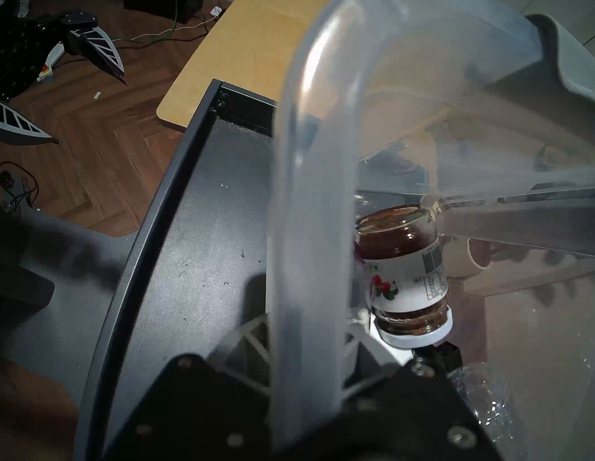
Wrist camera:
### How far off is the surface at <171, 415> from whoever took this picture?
Approx. 5.5 cm.

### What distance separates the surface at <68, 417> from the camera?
Approx. 74.8 cm.

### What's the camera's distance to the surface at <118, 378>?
Approx. 25.3 cm.

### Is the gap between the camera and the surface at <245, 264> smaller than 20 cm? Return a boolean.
False

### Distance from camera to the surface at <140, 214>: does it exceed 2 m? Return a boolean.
False

